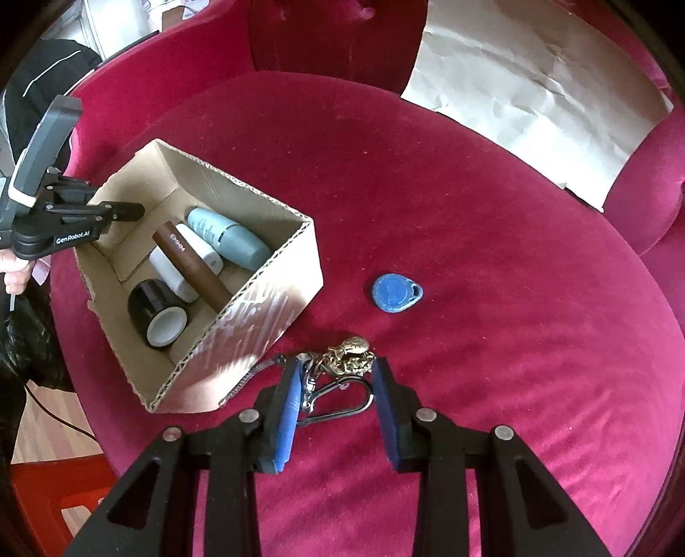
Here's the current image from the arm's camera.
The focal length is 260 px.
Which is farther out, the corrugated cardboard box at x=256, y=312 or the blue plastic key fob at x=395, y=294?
I'd go with the blue plastic key fob.
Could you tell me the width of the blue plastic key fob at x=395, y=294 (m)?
Something like 0.031 m.
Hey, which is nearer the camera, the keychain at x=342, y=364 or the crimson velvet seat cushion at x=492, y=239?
the keychain
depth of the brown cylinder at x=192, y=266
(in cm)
I'd estimate 14.3 cm.
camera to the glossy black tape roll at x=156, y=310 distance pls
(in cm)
The depth is 13.7 cm.
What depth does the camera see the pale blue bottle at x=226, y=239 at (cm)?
Close to 16.4 cm.
